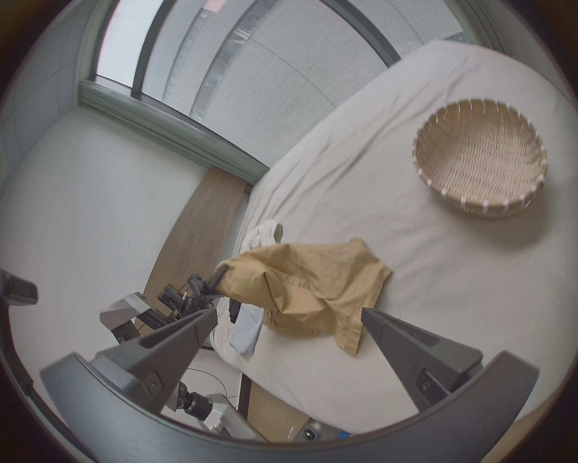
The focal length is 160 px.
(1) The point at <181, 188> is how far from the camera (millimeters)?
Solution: It's about 1163 mm away.
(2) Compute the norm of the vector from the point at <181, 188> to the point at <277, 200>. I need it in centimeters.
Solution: Somewhere around 92.9 cm.
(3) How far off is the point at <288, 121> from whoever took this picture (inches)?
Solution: Roughly 42.4 in from the viewpoint.
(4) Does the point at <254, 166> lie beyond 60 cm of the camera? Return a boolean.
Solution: True
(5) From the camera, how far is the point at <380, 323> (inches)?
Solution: I'd estimate 2.8 in.
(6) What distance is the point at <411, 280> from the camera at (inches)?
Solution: It's roughly 8.8 in from the lens.
